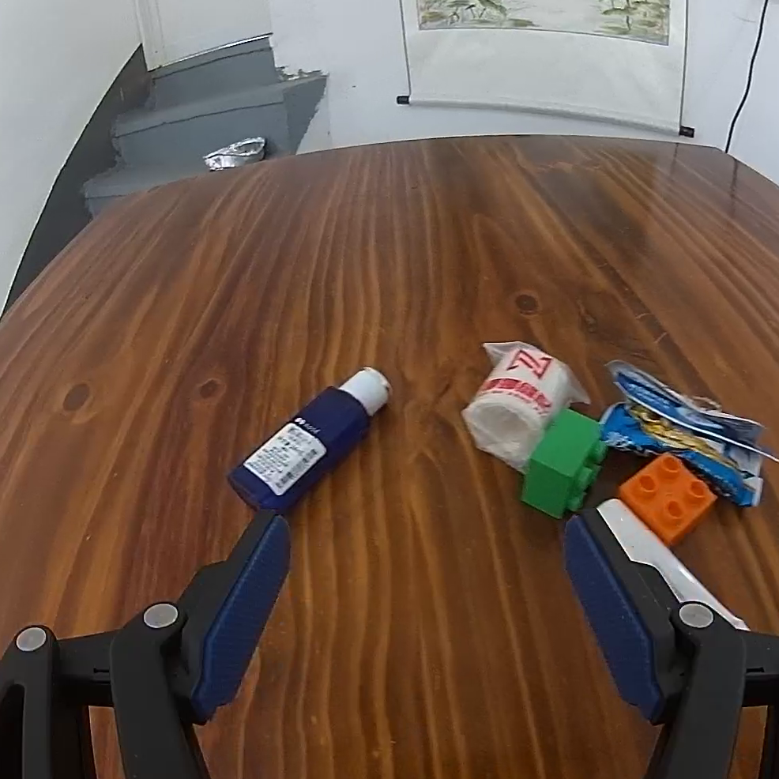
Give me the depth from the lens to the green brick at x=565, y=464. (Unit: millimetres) 177 mm
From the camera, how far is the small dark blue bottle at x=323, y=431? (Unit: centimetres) 21.1 cm
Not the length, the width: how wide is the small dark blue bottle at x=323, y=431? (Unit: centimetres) 2.9 cm
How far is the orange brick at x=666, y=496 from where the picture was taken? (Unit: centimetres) 17.5 cm
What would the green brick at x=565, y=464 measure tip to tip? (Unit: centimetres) 4.3 cm
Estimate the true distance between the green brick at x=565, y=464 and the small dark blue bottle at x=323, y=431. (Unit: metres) 0.104 m
